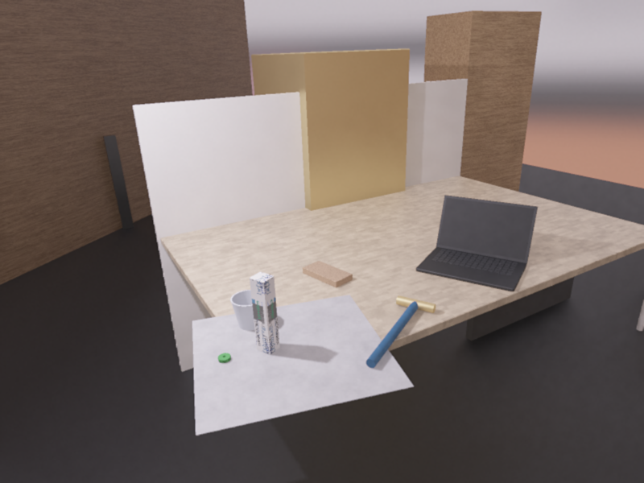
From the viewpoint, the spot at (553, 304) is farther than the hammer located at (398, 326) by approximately 5 ft.
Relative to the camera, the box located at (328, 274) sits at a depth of 5 ft.
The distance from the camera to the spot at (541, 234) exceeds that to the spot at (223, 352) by 2 ft.
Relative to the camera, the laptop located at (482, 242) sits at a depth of 5 ft.
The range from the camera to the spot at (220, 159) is 6 ft.
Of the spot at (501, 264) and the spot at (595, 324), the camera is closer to the spot at (501, 264).
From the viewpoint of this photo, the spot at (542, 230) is 6 ft away.
